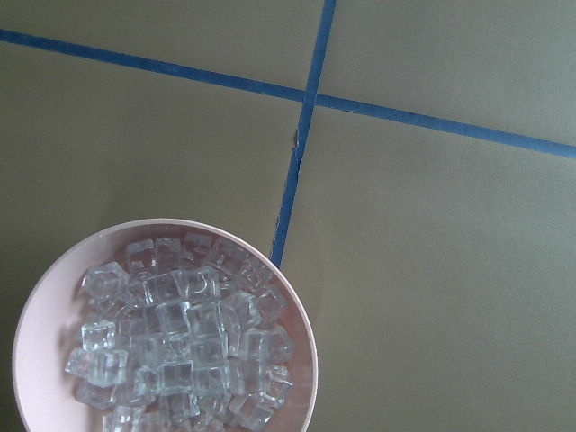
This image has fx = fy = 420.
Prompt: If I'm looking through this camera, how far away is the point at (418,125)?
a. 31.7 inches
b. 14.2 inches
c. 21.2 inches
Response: b

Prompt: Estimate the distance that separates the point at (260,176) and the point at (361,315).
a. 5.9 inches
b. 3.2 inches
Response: a

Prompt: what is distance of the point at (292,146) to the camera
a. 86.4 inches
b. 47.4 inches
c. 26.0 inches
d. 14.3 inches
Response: d

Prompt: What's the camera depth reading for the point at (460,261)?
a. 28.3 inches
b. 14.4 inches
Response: b

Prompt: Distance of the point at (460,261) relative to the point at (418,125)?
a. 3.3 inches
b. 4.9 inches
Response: b

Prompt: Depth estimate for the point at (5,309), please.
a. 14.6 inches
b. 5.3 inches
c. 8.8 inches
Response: a

